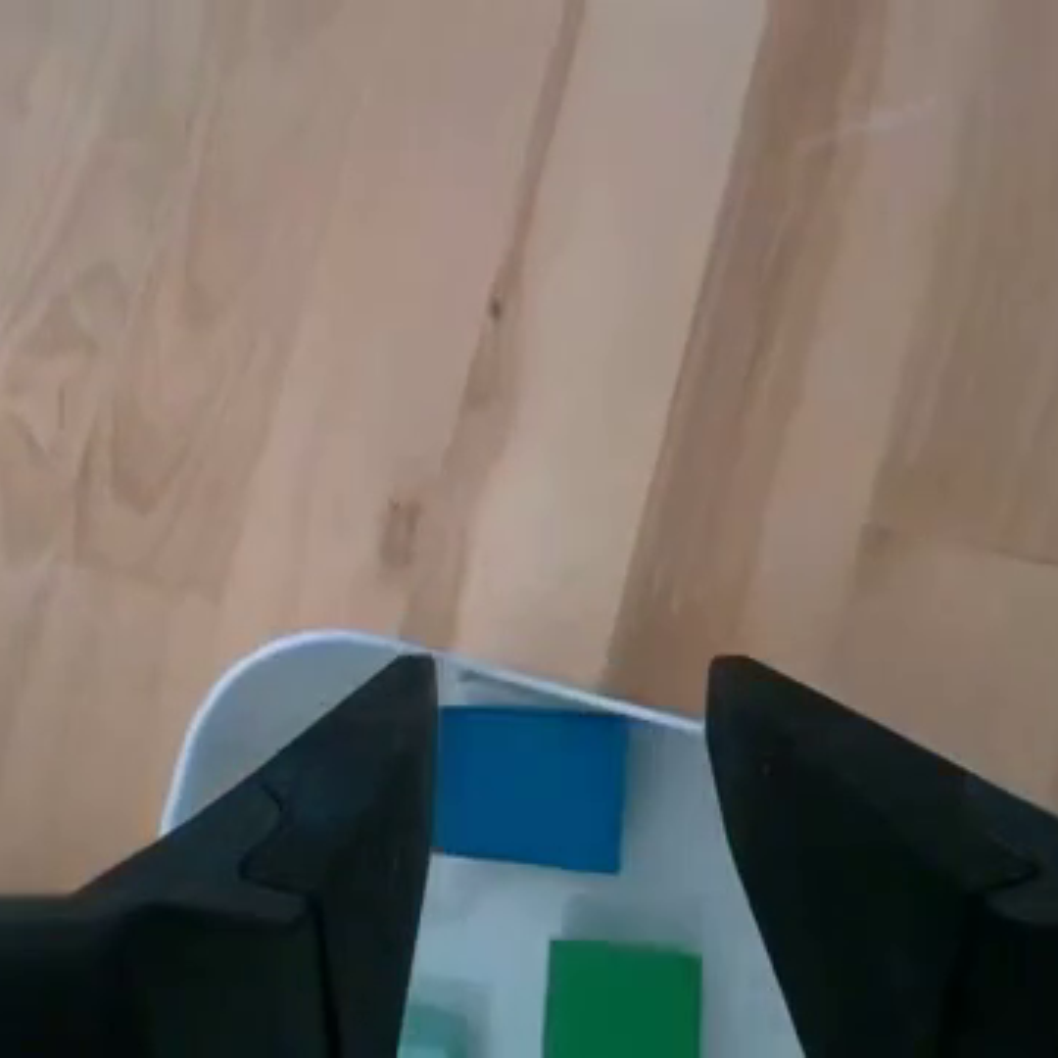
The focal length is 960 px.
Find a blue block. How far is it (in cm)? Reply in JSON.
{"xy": [530, 792], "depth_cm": 19.4}
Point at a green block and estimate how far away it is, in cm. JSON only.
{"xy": [621, 988], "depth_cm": 20.3}
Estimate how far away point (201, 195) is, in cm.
24.3
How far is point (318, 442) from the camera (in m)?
0.231
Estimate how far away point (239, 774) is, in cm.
15.8
